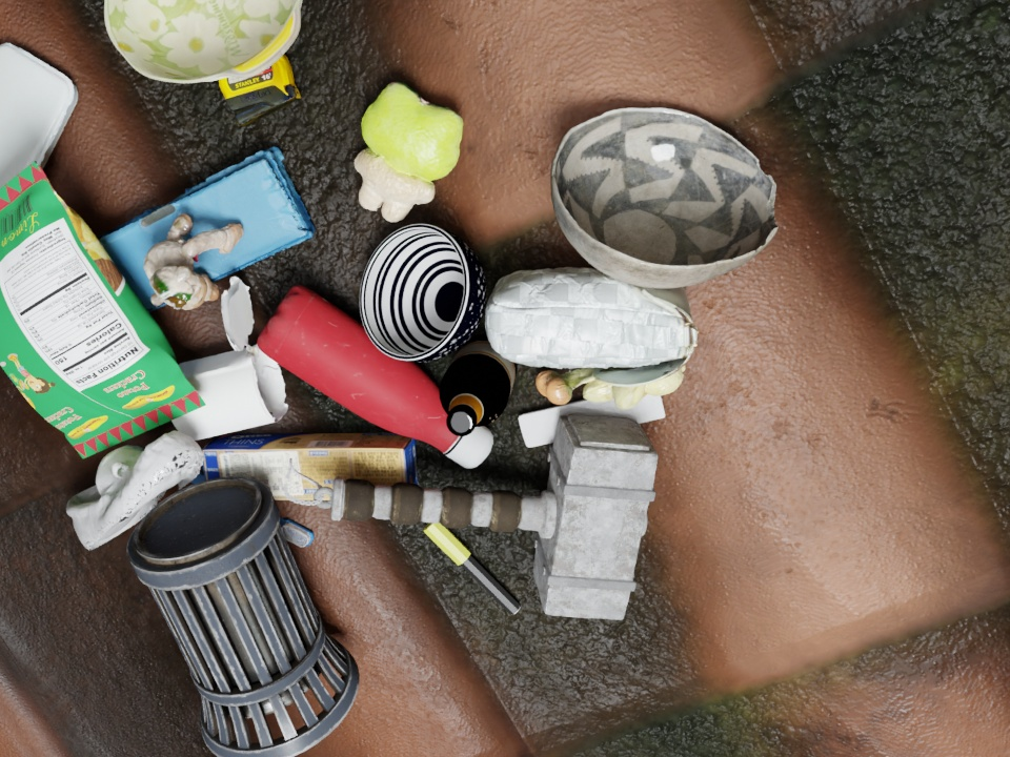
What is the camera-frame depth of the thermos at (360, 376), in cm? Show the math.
Edge pixels: (274, 312), (483, 462)
True size parallel to the image plane ≈ 23.9 cm
Apparent size = √((483 − 274)² + (462 − 312)²) = 257 px
Focal length ≈ 970 px
Distance from the camera = focal length × true size / apparent size = 970 × 23.9 / 257 = 90.2 cm
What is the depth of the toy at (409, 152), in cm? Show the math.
Edge pixels: (426, 100), (366, 210)
True size parallel to the image plane ≈ 11.0 cm
Apparent size = √((426 − 366)² + (210 − 100)²) = 125 px
Distance from the camera = focal length × true size / apparent size = 970 × 11.0 / 125 = 85.4 cm
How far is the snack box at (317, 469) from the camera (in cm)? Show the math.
Edge pixels: (203, 469), (416, 469)
True size parallel to the image plane ≈ 20.8 cm
Apparent size = 416 − 203 = 213 px
Distance from the camera = focal length × true size / apparent size = 970 × 20.8 / 213 = 94.7 cm
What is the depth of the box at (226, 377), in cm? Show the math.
Edge pixels: (230, 278), (230, 434)
True size parallel to the image plane ≈ 14.8 cm
Apparent size = 434 − 278 = 156 px
Distance from the camera = focal length × true size / apparent size = 970 × 14.8 / 156 = 92.0 cm
